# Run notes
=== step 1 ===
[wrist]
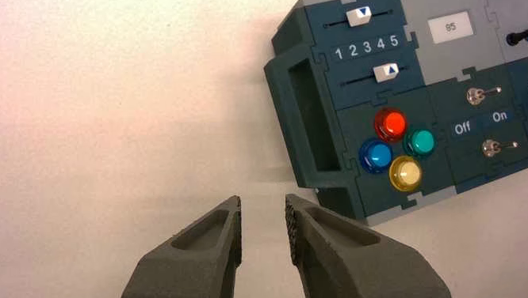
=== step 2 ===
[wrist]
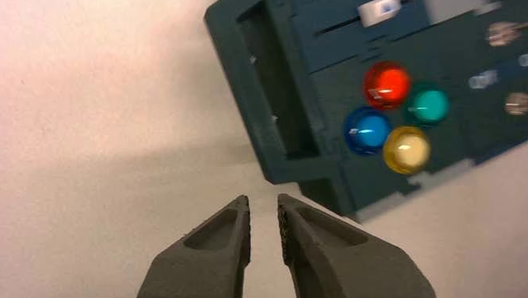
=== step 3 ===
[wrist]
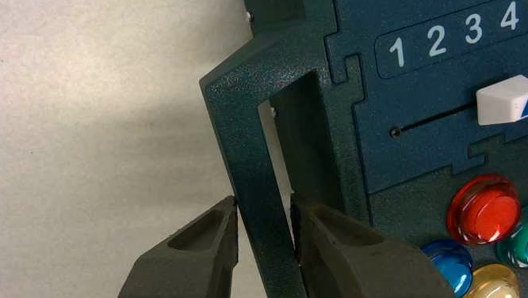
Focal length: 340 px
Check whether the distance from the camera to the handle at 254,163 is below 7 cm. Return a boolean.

False

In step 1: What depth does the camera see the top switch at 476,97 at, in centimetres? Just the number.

35.3

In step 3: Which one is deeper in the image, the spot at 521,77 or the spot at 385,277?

spot at 521,77

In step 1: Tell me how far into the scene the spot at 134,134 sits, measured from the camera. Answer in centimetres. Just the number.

35.1

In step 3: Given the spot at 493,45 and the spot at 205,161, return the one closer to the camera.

spot at 493,45

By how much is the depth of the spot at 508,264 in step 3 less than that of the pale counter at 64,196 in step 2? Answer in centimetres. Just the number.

10.4

